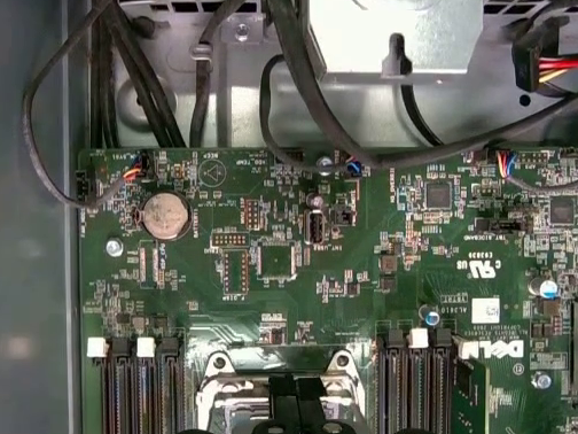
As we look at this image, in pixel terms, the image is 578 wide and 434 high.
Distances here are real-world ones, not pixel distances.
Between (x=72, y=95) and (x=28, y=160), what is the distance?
4.7cm

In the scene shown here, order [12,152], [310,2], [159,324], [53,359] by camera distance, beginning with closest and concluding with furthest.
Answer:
1. [310,2]
2. [12,152]
3. [53,359]
4. [159,324]

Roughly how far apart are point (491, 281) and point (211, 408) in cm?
13.8

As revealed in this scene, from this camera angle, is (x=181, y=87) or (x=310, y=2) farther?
(x=181, y=87)

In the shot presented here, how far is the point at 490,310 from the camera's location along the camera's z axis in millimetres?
212

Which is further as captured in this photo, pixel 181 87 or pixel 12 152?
pixel 181 87

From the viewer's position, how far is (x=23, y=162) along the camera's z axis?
15.7 cm

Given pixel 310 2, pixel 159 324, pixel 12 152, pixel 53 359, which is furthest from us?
pixel 159 324

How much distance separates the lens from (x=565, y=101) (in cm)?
19.2

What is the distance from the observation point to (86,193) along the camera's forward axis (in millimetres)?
191

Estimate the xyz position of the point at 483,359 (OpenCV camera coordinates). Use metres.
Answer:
(0.090, 0.066, 0.213)

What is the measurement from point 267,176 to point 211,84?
0.05 metres

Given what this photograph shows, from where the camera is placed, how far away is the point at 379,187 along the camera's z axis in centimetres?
20.8

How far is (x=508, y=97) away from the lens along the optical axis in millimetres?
225

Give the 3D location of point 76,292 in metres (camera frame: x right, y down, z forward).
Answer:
(-0.095, 0.034, 0.198)

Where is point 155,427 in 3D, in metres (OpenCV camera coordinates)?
(-0.060, 0.095, 0.200)

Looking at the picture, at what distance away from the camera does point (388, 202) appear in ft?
0.68

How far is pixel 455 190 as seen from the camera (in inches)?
8.29

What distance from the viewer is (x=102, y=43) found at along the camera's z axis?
21.0 cm

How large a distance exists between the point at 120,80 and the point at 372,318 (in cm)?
16.3

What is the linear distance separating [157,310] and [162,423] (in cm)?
5.1

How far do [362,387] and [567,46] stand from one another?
0.626 feet

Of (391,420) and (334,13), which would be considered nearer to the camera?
(334,13)
